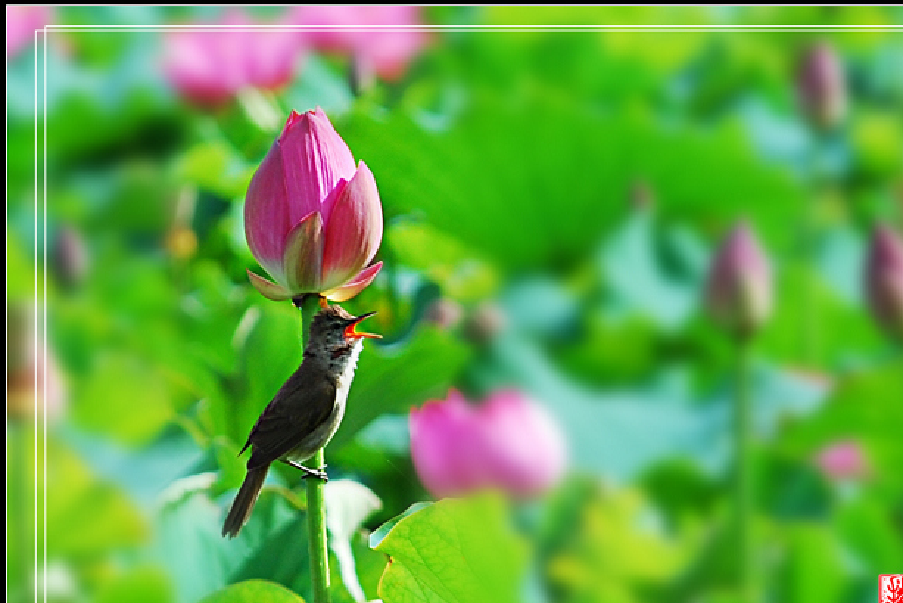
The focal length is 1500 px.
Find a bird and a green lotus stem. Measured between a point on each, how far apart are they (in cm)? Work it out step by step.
Bird: pixel (302, 409), depth ≈ 101.3 cm
Green lotus stem: pixel (321, 543), depth ≈ 100.6 cm
Gap in the image plane ≈ 9.1 cm
Depth gap = 101.3 − 100.6 = 0.7 cm
Straight-line distance = √(gap in the image plane² + depth gap²) = √(9.1² + 0.7²) = 9.1 cm
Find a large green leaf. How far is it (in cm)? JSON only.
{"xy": [463, 584], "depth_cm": 106.1}
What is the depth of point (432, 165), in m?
1.177
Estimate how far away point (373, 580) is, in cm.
111.1
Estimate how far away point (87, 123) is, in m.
1.277
